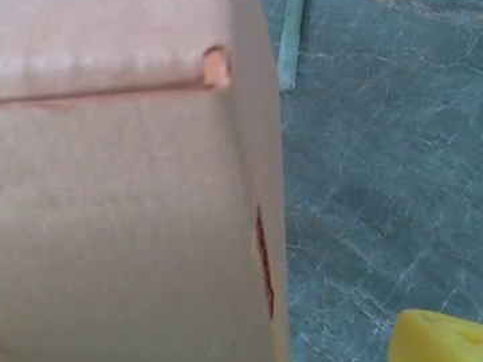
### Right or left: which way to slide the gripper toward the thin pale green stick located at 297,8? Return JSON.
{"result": "right"}

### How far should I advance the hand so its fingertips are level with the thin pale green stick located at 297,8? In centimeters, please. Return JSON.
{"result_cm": 28.6}

